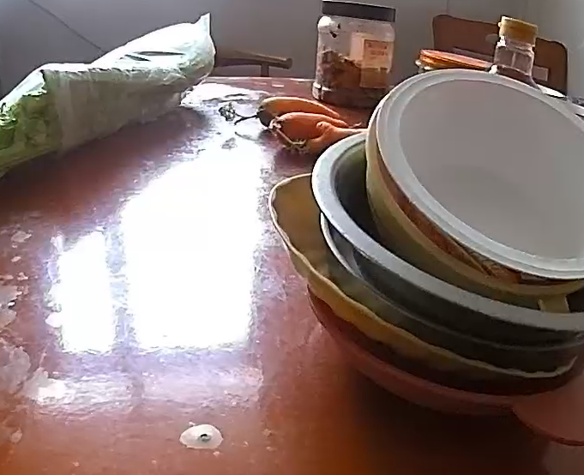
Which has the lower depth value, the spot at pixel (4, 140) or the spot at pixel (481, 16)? The spot at pixel (4, 140)
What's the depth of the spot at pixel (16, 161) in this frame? 15 inches
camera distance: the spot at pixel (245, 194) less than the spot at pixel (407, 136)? No
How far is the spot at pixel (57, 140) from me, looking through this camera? 16 inches
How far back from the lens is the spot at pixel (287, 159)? 17 inches
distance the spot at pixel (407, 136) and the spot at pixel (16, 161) 12 inches
